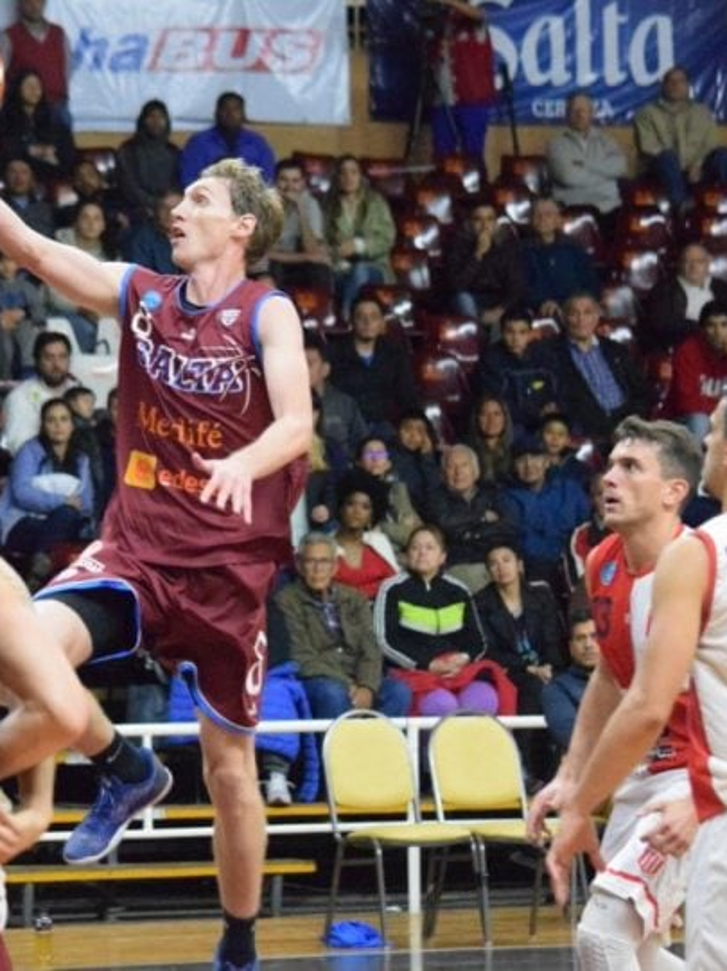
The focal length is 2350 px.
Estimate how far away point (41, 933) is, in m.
10.984
